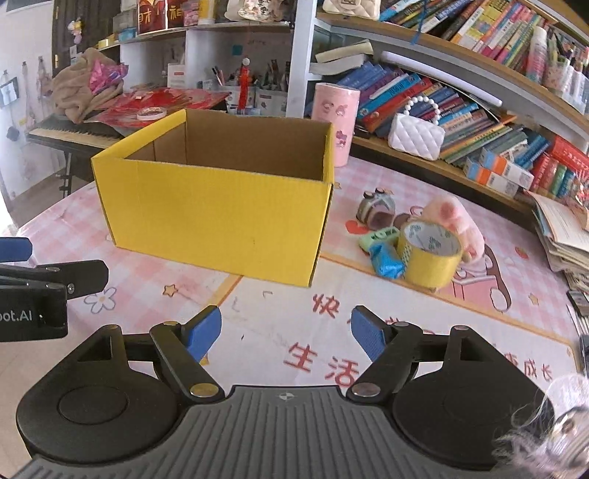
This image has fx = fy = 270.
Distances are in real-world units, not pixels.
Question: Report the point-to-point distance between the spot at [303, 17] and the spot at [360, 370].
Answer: 65.2 centimetres

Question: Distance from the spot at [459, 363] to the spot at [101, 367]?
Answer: 9.8 centimetres

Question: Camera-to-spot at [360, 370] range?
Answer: 20.8 centimetres

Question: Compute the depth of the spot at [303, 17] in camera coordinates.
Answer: 45.1 centimetres

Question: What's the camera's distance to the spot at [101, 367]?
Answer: 5.7 centimetres

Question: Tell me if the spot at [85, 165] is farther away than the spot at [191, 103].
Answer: yes

